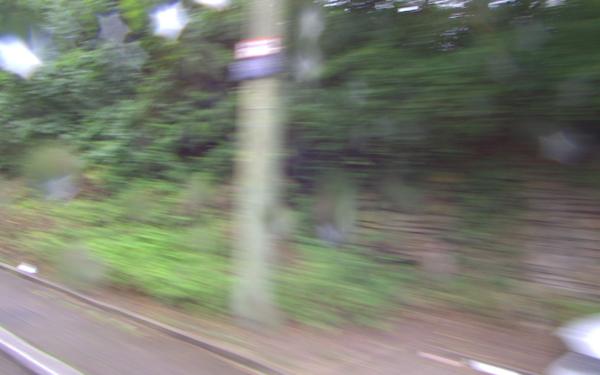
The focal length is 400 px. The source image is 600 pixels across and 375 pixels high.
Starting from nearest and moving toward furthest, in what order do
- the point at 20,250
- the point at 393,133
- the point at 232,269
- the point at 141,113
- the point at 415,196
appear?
the point at 232,269, the point at 393,133, the point at 415,196, the point at 20,250, the point at 141,113

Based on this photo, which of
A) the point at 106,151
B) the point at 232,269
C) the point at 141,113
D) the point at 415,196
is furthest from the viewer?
the point at 141,113

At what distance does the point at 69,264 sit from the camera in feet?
18.9

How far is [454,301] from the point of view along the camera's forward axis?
508 centimetres

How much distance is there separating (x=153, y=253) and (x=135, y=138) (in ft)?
12.2

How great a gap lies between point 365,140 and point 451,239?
1.98 metres

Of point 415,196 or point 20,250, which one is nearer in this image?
point 415,196

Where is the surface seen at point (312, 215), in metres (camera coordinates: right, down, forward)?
(0.20, 0.41, 6.19)

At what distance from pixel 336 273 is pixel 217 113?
149 inches

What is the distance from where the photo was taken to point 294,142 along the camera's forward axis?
6.83m

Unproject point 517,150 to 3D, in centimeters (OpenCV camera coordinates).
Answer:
(309, -49, 580)

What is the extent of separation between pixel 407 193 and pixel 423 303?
166cm

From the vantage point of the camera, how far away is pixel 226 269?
5.04 m

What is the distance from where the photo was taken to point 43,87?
9.60 meters

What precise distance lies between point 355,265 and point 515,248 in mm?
2336

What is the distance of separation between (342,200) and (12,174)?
11188mm

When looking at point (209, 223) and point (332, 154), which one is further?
point (209, 223)

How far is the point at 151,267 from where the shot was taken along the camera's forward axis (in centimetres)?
522

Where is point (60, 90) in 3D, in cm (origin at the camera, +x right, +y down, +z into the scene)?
(-603, -234, 1026)

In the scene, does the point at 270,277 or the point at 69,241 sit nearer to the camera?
the point at 270,277

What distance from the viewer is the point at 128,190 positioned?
25.5 feet

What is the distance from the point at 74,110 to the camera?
1015 centimetres

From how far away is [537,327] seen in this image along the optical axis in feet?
15.5
